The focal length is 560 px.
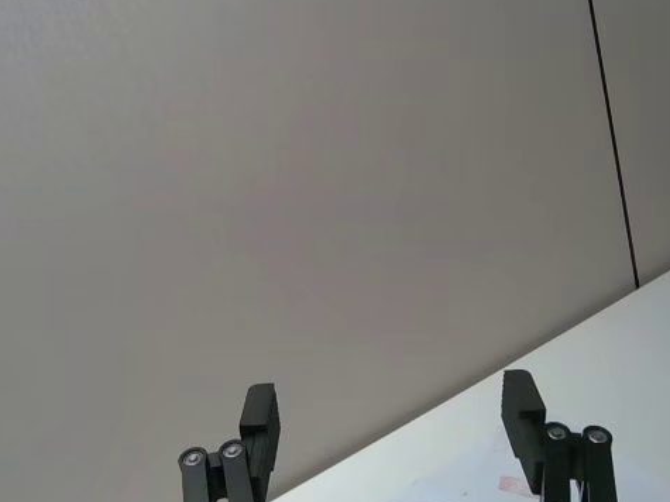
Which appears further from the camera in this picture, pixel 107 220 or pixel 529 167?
pixel 529 167

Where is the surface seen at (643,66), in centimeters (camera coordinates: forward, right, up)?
(48.6, 28.5, 16.9)

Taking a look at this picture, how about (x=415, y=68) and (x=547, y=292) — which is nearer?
(x=415, y=68)

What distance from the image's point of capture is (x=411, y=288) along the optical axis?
448mm

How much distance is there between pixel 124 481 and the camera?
1.299 feet

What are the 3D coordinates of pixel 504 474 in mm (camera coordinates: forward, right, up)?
(383, 115, -151)

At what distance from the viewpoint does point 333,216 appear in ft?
1.344

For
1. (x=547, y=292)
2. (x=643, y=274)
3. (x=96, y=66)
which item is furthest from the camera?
(x=643, y=274)

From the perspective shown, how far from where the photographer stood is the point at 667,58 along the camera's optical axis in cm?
49.3

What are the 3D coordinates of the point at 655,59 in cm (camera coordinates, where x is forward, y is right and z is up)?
(48.9, 29.8, 17.7)

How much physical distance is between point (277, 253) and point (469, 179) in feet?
0.550

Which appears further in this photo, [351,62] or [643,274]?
[643,274]

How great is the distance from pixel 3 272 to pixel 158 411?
13.5 centimetres

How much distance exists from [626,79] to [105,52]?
43.3cm

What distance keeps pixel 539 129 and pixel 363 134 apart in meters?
0.165

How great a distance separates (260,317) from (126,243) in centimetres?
10.6

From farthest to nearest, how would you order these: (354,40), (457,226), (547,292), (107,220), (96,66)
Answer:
(547,292) → (457,226) → (354,40) → (107,220) → (96,66)

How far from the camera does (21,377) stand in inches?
14.06

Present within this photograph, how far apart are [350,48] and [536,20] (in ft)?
0.555

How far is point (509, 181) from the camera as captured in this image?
1.513 feet

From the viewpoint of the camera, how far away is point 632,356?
1.477 feet

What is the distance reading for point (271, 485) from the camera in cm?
43.7

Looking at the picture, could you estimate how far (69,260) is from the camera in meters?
0.352
